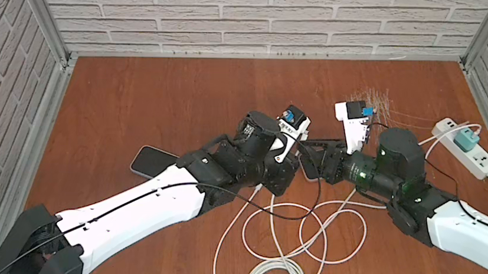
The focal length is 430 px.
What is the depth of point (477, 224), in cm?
56.0
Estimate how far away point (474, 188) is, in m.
0.98
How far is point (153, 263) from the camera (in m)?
0.87
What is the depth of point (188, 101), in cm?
112.8
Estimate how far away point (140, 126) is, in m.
1.07
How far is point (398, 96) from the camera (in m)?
1.16
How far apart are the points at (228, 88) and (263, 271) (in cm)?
49.7
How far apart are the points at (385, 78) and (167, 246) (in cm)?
73.1
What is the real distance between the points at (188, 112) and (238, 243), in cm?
37.3
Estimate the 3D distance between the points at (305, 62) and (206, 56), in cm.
29.1
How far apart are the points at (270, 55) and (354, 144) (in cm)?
57.8
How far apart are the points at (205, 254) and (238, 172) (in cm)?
34.1
